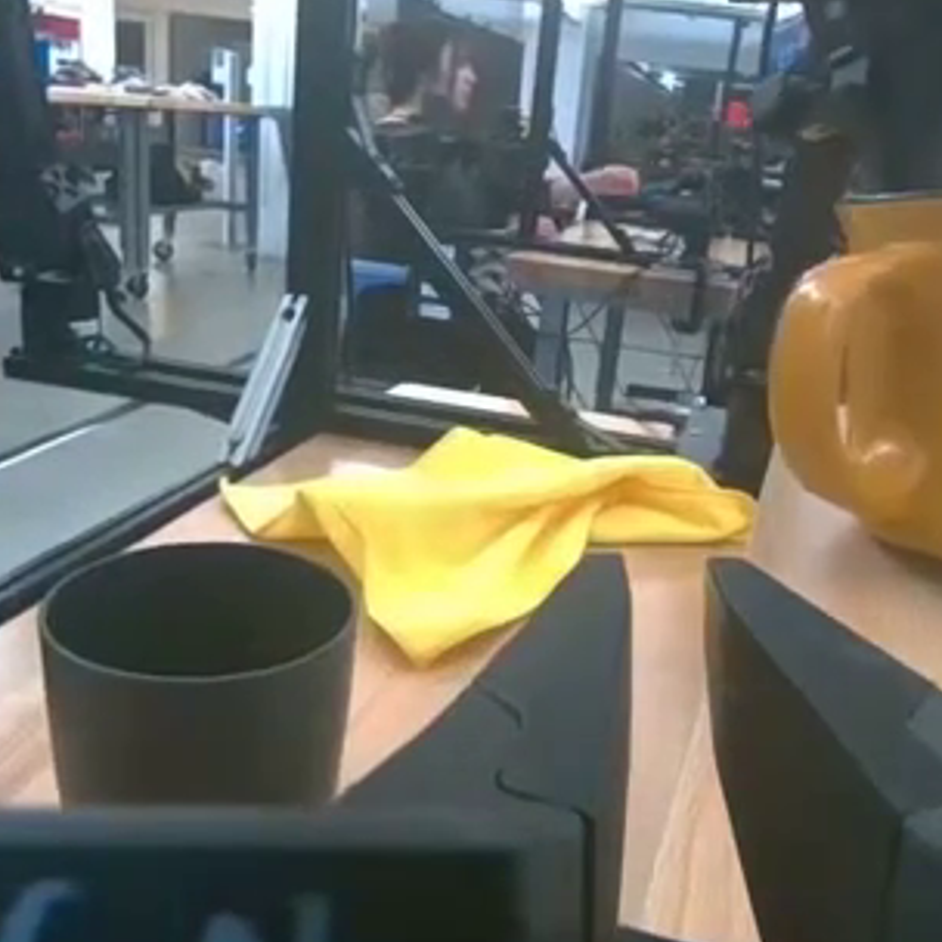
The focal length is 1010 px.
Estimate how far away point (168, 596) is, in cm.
27.9
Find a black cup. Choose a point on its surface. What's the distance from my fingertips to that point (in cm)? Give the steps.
Where the fingertips would meet: pixel (647, 631), depth ~ 10.9 cm
Black cup: pixel (199, 630), depth ~ 28.4 cm
Forward = object depth - fingertip depth = 28.4 - 10.9 = 17.5 cm
Right of the fingertips ~ -10.9 cm
Down from the fingertips ~ 3.0 cm
Straight-line distance = sqrt(forward**2 + right**2 + down**2) = sqrt(17.5**2 + (-10.9)**2 + 3.0**2) = 20.8 cm
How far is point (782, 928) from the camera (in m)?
0.08
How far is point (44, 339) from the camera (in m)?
0.88
